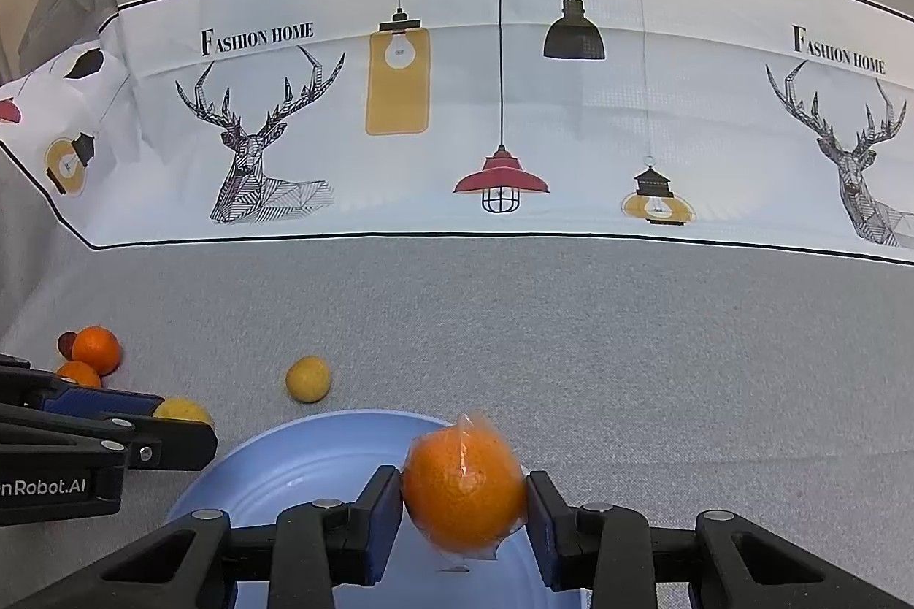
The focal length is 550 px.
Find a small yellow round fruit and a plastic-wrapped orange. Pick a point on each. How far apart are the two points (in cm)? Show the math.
Small yellow round fruit: pixel (308, 380), depth ~ 31.5 cm
Plastic-wrapped orange: pixel (462, 482), depth ~ 13.4 cm
Gap across the image ~ 9.4 cm
Depth gap = 31.5 - 13.4 = 18.1 cm
Straight-line distance = sqrt(gap across the image**2 + depth gap**2) = sqrt(9.4**2 + 18.1**2) = 20.4 cm
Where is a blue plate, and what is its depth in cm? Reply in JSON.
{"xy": [320, 456], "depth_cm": 27.6}
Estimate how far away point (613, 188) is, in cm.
46.1
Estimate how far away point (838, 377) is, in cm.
30.7
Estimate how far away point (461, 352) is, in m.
0.344
